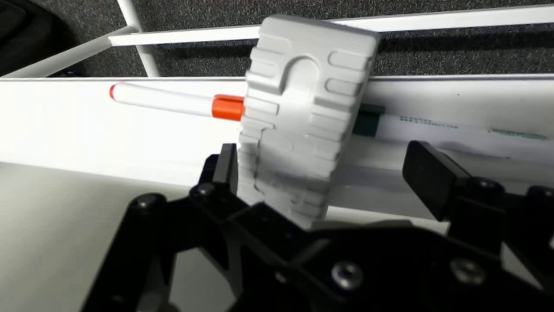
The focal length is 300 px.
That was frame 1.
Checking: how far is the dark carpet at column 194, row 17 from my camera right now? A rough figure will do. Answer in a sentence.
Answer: The range from the camera to the dark carpet at column 194, row 17 is 84 cm.
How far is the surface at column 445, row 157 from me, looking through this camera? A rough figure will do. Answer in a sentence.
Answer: In camera coordinates, the surface at column 445, row 157 has a depth of 15 cm.
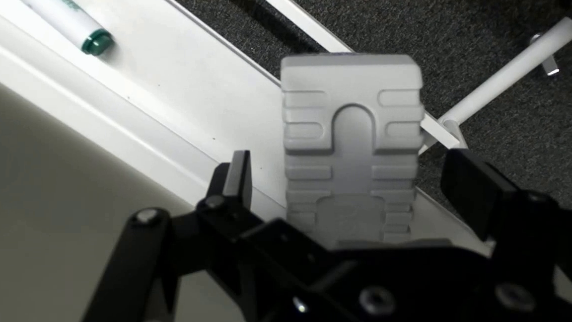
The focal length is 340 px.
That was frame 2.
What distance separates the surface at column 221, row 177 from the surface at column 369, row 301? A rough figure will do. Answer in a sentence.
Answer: Measured in 3D, the distance from the surface at column 221, row 177 to the surface at column 369, row 301 is 9 cm.
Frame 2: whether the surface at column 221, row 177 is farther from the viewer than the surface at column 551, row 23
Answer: no
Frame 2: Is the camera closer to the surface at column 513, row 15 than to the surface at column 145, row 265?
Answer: no
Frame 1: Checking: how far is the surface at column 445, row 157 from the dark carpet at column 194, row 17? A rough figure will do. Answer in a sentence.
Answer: The distance of the surface at column 445, row 157 from the dark carpet at column 194, row 17 is about 85 cm.
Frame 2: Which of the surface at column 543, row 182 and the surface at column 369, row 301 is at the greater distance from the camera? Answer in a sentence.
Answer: Of the surface at column 543, row 182 and the surface at column 369, row 301, the more remote from the camera is the surface at column 543, row 182.
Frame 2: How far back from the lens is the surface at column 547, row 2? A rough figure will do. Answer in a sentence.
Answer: The camera's distance to the surface at column 547, row 2 comes out to 72 cm.
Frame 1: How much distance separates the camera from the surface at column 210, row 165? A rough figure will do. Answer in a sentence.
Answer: The distance from the camera to the surface at column 210, row 165 is 15 cm.
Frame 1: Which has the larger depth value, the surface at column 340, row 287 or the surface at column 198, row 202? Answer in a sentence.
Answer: Between the surface at column 340, row 287 and the surface at column 198, row 202, the more distant from the lens is the surface at column 198, row 202.
